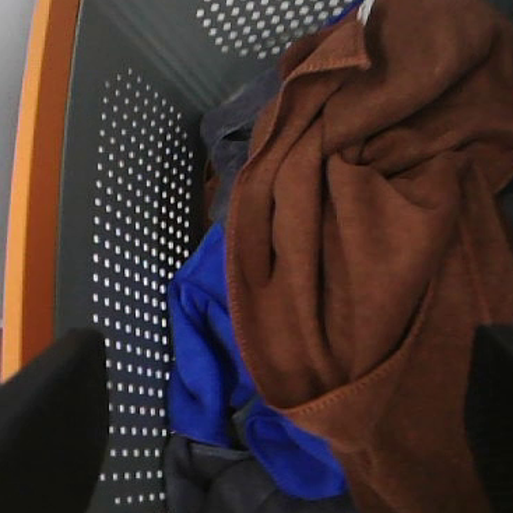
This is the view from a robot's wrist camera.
If the camera wanted to lean toward the dark brown towel at [369, 260], which way would it lean, left or right?
Right.
Would tapping the dark brown towel at [369, 260] from the right move it closer to the middle of the image?
Yes.
Which side of the grey perforated basket at [178, 24] would you tap to send it away from the middle of the picture, left or right?
Right.
